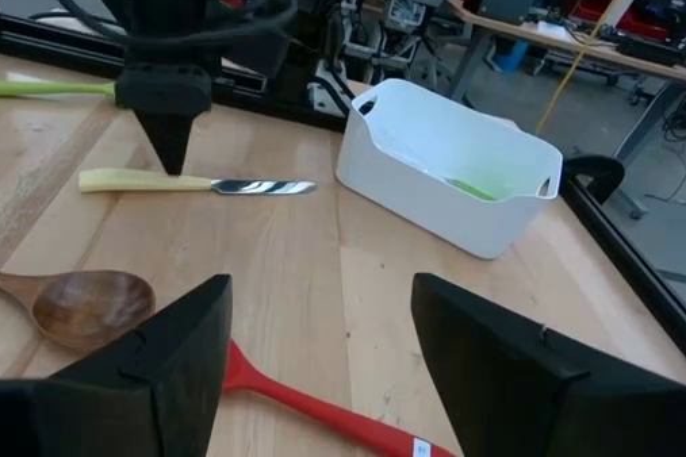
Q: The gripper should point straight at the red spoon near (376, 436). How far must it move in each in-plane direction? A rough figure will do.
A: 0.04 m right and 0.14 m down
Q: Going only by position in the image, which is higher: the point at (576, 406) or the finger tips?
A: The finger tips
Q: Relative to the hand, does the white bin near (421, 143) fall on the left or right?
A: Right
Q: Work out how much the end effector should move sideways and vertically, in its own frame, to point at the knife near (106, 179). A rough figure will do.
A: 0.15 m left and 0.04 m down
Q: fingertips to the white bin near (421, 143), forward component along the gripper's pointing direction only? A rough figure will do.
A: 0.41 m
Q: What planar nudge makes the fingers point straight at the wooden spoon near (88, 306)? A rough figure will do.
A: 0.12 m left and 0.08 m down
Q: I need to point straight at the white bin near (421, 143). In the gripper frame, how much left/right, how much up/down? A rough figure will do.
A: 0.15 m right and 0.04 m down
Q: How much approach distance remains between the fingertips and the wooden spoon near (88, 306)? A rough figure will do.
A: 0.13 m
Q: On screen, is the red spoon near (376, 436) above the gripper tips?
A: No
